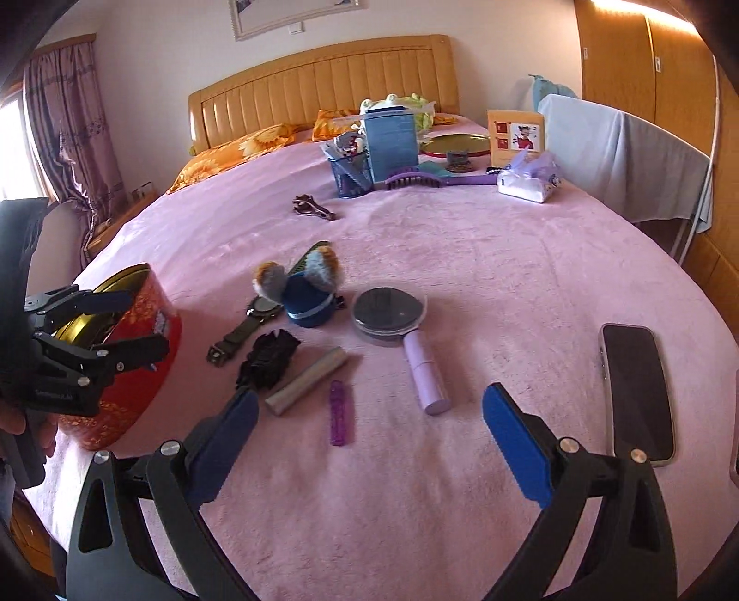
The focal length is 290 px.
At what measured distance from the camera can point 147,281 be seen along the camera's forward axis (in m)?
0.249

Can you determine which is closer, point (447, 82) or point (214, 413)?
point (214, 413)

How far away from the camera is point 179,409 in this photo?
0.717ft

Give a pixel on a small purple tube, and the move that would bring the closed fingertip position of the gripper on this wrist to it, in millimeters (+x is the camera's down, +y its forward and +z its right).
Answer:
(339, 412), offset (46, 84, -27)

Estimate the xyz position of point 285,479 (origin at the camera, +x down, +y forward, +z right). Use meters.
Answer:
(0.125, 0.172, -0.063)

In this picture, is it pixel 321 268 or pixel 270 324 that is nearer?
pixel 321 268

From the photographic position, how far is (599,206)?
15.88 inches

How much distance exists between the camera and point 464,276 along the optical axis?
319mm

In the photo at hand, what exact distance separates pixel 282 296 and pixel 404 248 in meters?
0.184

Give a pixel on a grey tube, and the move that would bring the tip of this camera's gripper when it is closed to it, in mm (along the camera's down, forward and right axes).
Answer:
[307,379], offset (25, 105, -57)

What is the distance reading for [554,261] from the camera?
1.012 ft

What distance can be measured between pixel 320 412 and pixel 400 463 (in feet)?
0.256

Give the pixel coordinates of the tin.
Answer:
[148, 332]

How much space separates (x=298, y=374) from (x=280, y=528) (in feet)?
0.461

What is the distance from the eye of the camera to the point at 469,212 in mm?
439

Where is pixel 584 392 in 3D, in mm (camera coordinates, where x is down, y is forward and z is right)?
(71, 182, 179)

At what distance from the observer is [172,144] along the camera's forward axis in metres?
1.524

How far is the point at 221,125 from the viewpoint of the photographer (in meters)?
1.408

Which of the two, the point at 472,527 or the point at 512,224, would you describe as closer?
the point at 472,527

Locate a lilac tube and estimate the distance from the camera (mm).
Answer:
[427,374], 216 mm

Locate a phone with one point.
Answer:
[637,392]

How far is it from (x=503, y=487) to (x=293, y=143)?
58.94 inches
